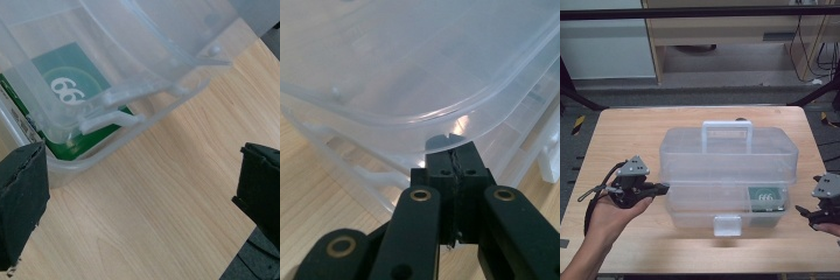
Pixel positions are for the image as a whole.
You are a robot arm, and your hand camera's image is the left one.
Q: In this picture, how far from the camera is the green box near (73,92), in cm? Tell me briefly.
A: Looking through the camera, the green box near (73,92) is about 19.4 cm away.
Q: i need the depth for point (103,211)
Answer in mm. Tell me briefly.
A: Point (103,211) has a depth from the camera of 255 mm.
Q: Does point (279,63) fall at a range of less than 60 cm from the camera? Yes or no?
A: yes
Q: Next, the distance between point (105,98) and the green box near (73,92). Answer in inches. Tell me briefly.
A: Taking depth into account, point (105,98) and the green box near (73,92) are 1.2 in apart.
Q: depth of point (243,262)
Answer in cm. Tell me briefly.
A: In this image, the depth of point (243,262) is roughly 113.3 cm.
